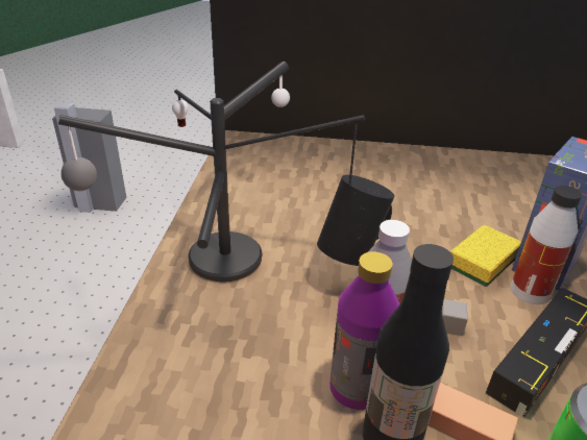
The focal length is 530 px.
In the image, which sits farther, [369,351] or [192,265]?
[192,265]

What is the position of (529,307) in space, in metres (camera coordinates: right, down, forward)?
(0.308, 0.114, 0.696)

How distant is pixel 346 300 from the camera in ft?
1.644

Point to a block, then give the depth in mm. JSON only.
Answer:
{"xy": [455, 316], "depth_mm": 636}

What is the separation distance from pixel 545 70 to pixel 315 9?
1.418 ft

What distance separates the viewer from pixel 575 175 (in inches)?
25.45

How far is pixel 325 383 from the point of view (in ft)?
1.919

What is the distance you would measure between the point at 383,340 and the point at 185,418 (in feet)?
0.766

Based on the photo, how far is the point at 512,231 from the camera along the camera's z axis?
0.837 m

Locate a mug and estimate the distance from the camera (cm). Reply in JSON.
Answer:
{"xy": [355, 219], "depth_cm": 63.2}

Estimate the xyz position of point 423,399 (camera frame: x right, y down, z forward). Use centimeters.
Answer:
(11.3, 15.6, 45.7)

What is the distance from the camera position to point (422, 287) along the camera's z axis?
405 mm

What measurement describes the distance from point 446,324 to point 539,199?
8.12 inches

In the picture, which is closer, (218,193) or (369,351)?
(369,351)

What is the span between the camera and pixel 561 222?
25.00 inches

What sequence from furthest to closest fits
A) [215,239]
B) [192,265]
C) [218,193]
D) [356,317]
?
[215,239], [192,265], [218,193], [356,317]

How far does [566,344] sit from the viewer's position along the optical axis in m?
0.592

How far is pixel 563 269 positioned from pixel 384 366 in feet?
1.260

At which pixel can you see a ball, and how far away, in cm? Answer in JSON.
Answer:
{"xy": [78, 174], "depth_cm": 60.4}

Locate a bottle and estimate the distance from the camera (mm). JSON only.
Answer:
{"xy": [361, 330], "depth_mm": 493}

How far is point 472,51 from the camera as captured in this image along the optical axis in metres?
0.967
